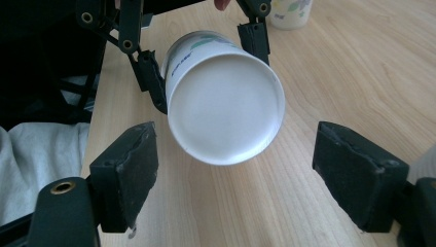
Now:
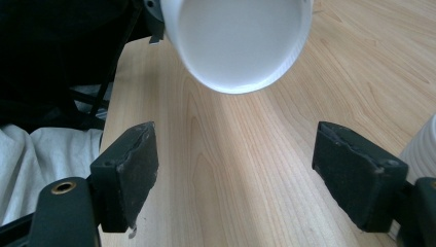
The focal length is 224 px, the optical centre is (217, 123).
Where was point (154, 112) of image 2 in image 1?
[145, 103]
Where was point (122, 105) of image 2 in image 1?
[110, 96]
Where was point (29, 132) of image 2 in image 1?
[7, 128]
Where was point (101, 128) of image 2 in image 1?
[89, 122]
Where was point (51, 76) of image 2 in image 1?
[32, 66]
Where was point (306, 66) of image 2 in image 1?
[312, 47]
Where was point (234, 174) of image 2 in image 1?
[235, 171]
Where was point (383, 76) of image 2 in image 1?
[399, 56]
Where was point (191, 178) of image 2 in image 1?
[187, 177]
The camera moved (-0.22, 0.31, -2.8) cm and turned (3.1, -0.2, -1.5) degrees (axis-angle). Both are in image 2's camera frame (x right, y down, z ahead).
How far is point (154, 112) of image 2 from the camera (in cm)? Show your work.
Match in image 1: (145, 103)
Lens distortion: small
With the camera's turn undone = (145, 103) rotated by (-3.1, 0.2, 1.5) degrees = (147, 113)
Shift in x = 147 - 154 = -7 px, too small to triangulate
Depth ≈ 31.3 cm
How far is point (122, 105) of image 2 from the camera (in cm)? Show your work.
Match in image 1: (110, 96)
Lens distortion: small
With the camera's turn undone = (110, 96) rotated by (-3.1, 0.2, 1.5) degrees = (112, 106)
Shift in x = 112 - 122 = -10 px
Pixels from centre = 112 - 217 = -105 px
Depth = (focal length * move right - pixels from centre * move ahead) / shift = (224 * (-0.22) - (-105) * (-2.8)) / (-10) = (-49.28 - 294) / (-10) = -343.28 / (-10) = 34.3 cm
